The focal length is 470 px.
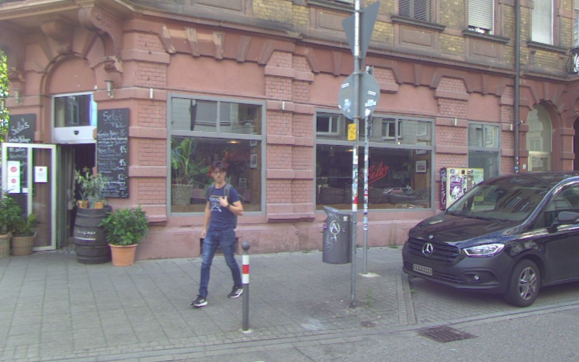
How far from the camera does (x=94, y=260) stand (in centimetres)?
795

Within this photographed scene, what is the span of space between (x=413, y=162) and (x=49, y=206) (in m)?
8.81

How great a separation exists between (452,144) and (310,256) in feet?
18.5

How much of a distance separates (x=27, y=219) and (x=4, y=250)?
2.33 feet

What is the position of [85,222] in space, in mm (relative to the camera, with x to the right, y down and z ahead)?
(-3513, 682, 7933)

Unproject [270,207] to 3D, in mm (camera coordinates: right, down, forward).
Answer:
(-411, 530, 9813)

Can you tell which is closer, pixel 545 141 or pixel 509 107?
pixel 509 107

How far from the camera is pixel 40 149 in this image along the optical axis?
30.5ft

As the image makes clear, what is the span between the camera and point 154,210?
8.68m

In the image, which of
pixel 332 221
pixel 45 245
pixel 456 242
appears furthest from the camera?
pixel 45 245

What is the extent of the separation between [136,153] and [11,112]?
308 cm

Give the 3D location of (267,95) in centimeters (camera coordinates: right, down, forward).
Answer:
(-46, -174, 982)

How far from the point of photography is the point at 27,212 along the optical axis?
8.87 m

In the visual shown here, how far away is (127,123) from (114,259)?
2395 millimetres

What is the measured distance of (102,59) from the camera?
846 cm

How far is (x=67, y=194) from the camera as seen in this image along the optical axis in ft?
32.9

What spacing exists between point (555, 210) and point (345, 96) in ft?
11.4

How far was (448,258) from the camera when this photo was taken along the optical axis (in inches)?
258

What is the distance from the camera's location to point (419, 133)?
12.4m

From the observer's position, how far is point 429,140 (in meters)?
12.1

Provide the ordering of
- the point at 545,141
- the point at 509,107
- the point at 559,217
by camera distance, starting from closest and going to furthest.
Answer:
the point at 559,217 < the point at 509,107 < the point at 545,141

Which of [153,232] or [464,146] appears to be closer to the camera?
[153,232]

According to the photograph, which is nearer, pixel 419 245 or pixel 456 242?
pixel 456 242
